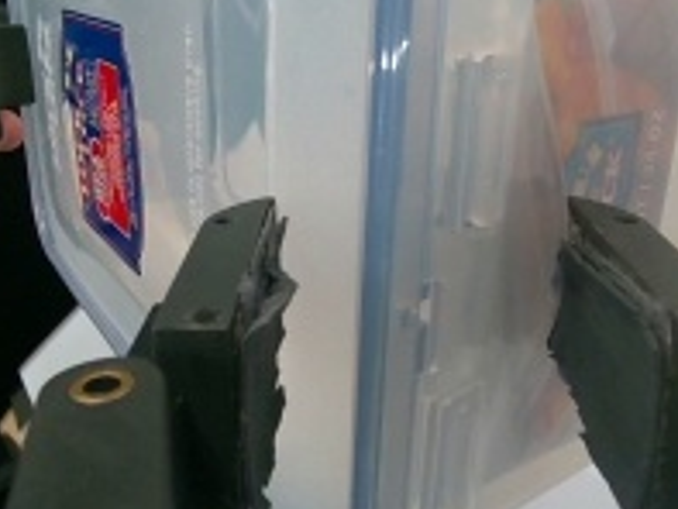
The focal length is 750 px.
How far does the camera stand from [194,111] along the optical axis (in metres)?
0.154

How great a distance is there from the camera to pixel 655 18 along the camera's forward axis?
107 millimetres

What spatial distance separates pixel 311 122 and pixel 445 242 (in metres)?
0.024

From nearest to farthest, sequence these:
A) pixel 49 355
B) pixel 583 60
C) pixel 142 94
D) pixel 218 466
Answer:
pixel 218 466
pixel 583 60
pixel 142 94
pixel 49 355

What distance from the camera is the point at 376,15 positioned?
0.080 m

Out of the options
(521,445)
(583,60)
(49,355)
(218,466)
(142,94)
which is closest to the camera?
(218,466)

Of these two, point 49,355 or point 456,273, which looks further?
point 49,355

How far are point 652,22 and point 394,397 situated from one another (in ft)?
0.218

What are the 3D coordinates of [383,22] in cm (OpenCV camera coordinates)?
(0.5, -2.5, 7.9)

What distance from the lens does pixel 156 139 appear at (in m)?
0.176

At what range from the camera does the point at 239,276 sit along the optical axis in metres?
0.078

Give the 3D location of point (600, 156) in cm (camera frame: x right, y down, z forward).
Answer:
(3.9, -1.5, 11.1)

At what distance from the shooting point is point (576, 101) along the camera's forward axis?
9.8cm

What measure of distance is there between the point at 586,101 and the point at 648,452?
0.048 m

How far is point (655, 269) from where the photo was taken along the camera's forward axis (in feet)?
0.264

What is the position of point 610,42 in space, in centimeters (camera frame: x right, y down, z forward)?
(3.7, -2.9, 9.9)

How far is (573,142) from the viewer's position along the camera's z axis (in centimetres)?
10.1

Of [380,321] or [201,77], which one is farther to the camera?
[201,77]

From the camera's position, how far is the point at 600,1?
0.094 metres

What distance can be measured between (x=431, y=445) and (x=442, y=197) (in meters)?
0.034

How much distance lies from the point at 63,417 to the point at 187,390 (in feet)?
0.040

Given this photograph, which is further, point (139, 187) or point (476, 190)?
point (139, 187)
